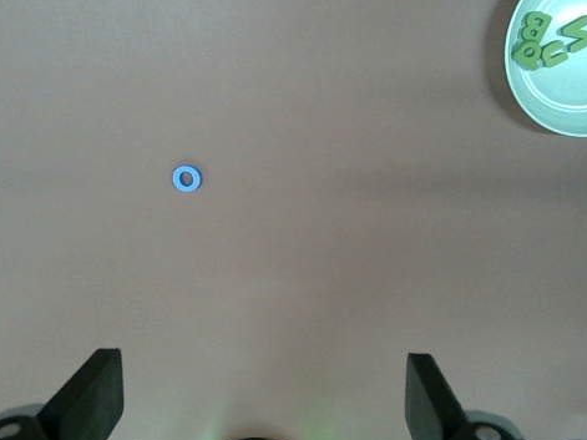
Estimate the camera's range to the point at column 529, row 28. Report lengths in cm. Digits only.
49.3
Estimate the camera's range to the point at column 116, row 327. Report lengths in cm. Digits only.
66.2
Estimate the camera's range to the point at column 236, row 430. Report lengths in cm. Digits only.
72.1
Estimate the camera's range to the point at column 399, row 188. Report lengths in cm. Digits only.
57.7
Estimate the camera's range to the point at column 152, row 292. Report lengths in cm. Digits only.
64.0
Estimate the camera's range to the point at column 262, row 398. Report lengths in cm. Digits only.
69.7
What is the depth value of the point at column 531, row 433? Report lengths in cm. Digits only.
70.3
